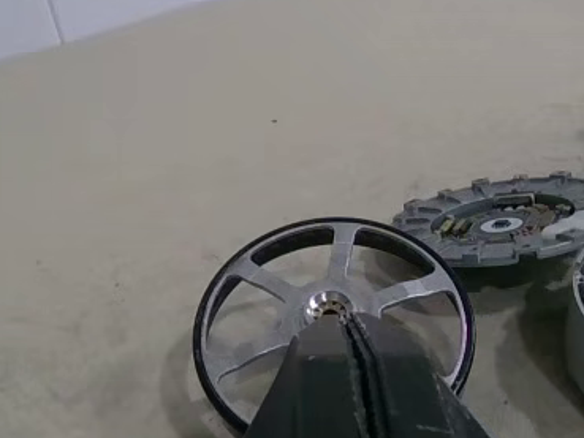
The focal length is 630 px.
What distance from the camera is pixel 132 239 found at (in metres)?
0.291

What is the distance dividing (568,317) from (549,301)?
3.5cm

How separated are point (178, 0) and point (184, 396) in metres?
0.619

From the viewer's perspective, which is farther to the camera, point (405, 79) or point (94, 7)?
point (94, 7)

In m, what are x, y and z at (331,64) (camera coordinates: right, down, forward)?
(0.029, -0.113, 0.471)

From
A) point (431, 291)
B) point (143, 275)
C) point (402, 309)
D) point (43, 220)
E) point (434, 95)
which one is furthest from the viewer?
point (434, 95)

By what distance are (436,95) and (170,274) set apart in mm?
217

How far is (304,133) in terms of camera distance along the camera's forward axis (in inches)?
14.57

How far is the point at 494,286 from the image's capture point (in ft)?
0.732

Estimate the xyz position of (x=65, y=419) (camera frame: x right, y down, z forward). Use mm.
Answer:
(-73, 65, 196)

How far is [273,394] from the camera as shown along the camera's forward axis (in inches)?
2.91

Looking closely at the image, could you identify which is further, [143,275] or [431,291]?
[143,275]

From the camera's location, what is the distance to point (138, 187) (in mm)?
338

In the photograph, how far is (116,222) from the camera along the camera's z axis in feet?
1.010

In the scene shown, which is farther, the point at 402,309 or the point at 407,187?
the point at 407,187

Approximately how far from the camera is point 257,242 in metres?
0.205

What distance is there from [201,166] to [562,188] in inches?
7.39

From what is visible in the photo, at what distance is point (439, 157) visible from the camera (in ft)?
1.053

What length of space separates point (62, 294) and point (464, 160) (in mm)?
199

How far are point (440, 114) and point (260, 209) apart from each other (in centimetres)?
13.5

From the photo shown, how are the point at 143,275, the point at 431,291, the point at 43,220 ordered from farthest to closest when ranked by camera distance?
1. the point at 43,220
2. the point at 143,275
3. the point at 431,291

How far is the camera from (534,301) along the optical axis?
21.4cm

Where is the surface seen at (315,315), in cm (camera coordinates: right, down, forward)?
(0.7, 2.7, 17.5)
